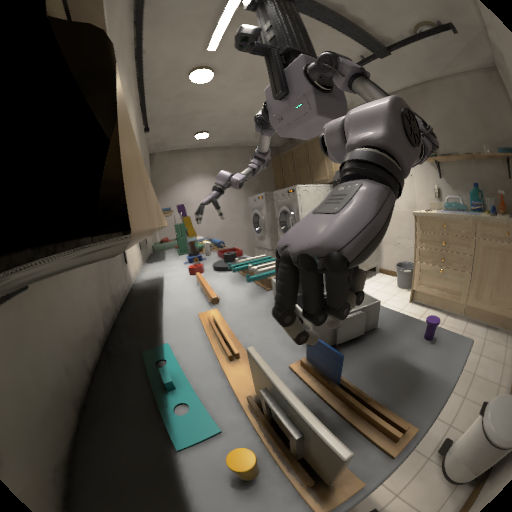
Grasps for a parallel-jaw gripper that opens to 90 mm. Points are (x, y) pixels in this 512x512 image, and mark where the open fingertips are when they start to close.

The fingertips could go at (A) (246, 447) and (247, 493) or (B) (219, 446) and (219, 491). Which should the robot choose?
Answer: A

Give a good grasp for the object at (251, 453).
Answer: [[222, 479], [270, 458]]

